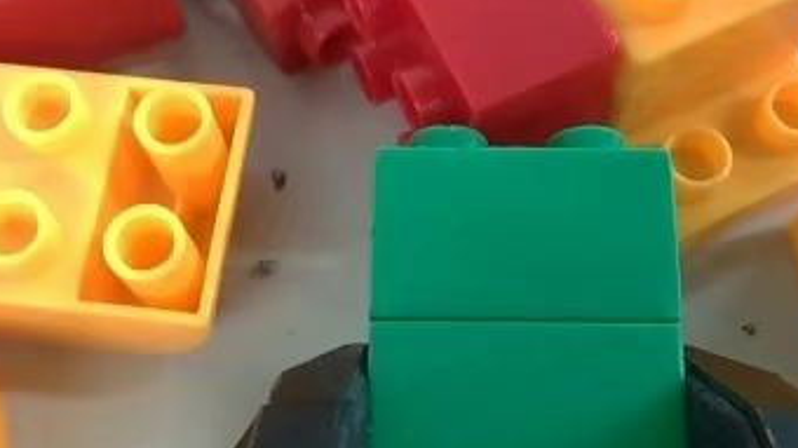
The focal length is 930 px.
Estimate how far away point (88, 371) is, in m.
0.113
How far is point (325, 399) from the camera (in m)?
0.076
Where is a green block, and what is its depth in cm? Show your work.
Location: (557, 233)
Edge pixels: (374, 222), (675, 225)
Apparent span = √((675 − 374)² + (225 − 222)²) = 301 px
True span ≈ 2.9 cm
Depth = focal length × true span ÷ apparent span = 930 × 2.9 ÷ 301 = 9.0 cm
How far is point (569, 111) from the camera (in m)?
0.109
